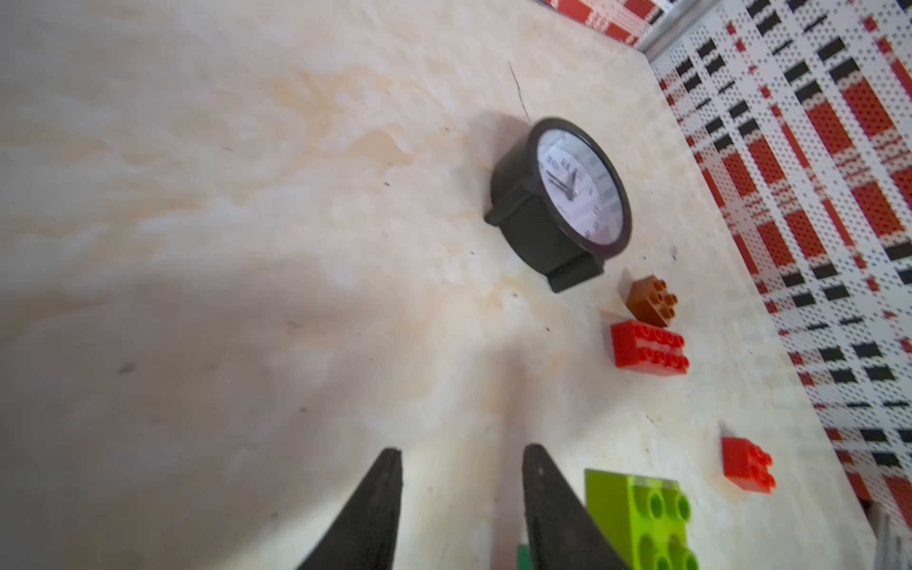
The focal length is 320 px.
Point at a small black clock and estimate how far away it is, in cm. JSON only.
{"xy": [584, 200], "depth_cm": 24.3}
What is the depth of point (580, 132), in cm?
24.4
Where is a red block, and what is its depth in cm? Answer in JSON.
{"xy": [647, 347], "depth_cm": 23.6}
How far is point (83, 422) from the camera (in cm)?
10.2
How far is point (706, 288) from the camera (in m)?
0.369
